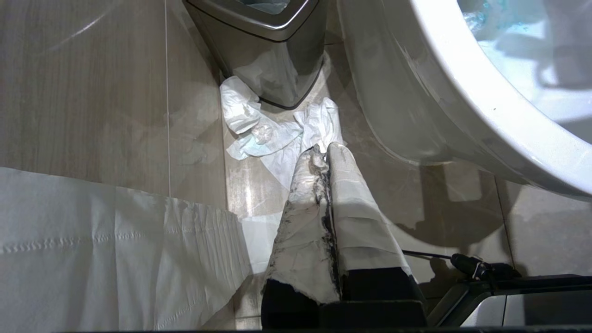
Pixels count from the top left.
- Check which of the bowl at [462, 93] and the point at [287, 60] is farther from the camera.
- The point at [287, 60] is further.
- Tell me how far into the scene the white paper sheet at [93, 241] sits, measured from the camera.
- Its depth is about 13.2 cm.
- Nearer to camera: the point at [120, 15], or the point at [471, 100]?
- The point at [471, 100] is nearer the lens.
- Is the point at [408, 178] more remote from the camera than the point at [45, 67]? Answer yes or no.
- yes
